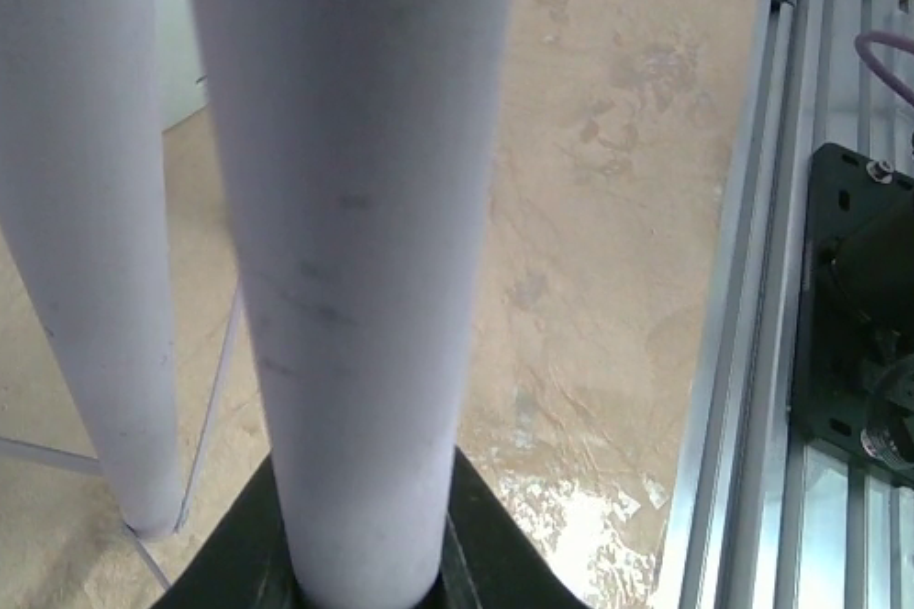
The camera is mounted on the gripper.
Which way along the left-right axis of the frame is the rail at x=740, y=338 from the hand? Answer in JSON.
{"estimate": "right"}
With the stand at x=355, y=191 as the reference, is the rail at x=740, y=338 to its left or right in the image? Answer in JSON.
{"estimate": "right"}
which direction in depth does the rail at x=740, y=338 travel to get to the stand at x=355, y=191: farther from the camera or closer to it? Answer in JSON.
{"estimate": "closer"}
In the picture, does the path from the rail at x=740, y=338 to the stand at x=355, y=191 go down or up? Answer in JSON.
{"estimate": "up"}
